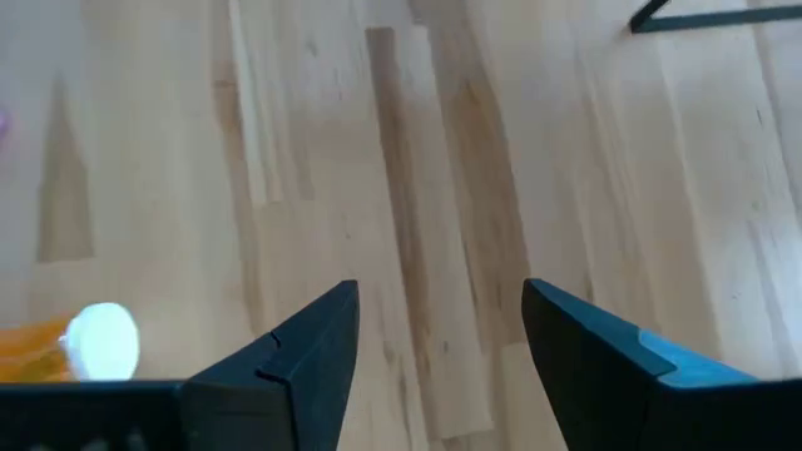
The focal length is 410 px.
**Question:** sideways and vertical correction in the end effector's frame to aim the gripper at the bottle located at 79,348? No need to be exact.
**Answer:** 17 centimeters left; 7 centimeters down

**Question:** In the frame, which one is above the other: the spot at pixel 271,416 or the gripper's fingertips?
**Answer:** the gripper's fingertips

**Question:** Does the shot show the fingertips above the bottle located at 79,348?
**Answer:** yes

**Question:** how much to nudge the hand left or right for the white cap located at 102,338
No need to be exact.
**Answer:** 17 centimeters left

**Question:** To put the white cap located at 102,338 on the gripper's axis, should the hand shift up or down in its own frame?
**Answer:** down

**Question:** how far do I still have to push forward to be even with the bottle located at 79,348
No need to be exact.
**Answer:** approximately 7 centimeters

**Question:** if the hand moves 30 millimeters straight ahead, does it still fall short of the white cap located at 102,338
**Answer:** yes

